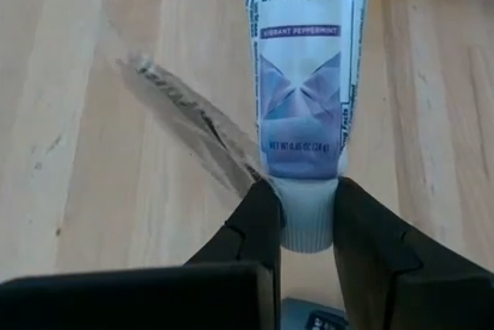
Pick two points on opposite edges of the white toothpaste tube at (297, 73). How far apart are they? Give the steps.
Actual span ≈ 2.5 cm
Edge pixels: (254, 68), (358, 81)
Span in the image = sqrt((358 - 254)^2 + (81 - 68)^2) = 105 px
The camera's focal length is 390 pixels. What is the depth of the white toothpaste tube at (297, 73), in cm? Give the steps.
Distance from the camera = focal length * actual span / span in the image = 390 * 2.5 / 105 = 9.3 cm
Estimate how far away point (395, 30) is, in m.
0.325
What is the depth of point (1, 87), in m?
0.283
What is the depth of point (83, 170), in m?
0.268
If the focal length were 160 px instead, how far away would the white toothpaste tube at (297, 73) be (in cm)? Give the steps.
Distance from the camera = focal length * actual span / span in the image = 160 * 2.5 / 105 = 3.8 cm
